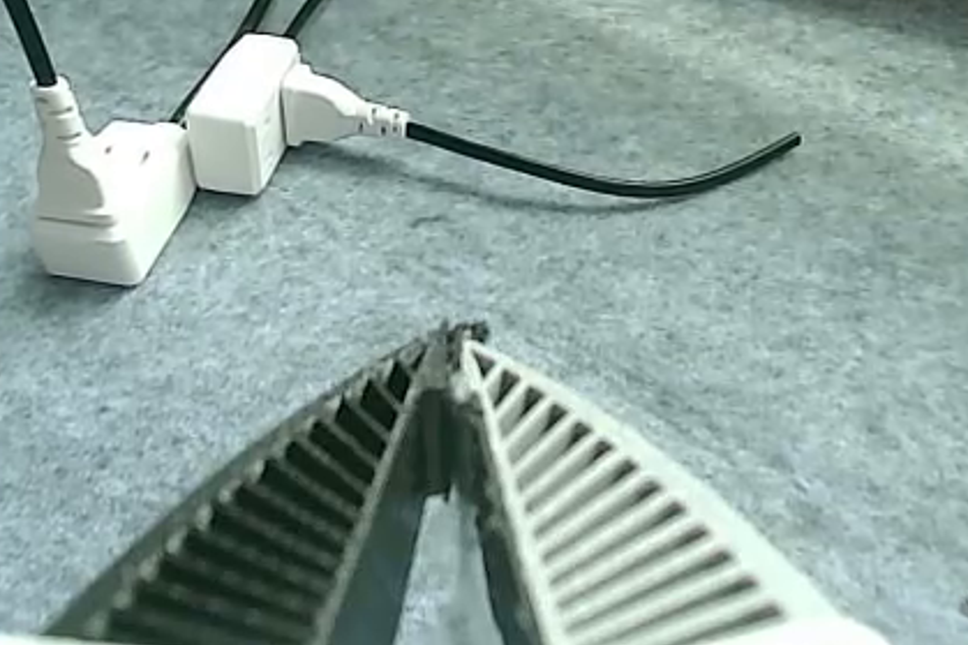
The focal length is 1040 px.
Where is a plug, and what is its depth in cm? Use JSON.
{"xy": [116, 188], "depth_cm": 27.0}
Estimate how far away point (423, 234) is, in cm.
29.2
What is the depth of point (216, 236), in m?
0.293
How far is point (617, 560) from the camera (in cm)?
9.2
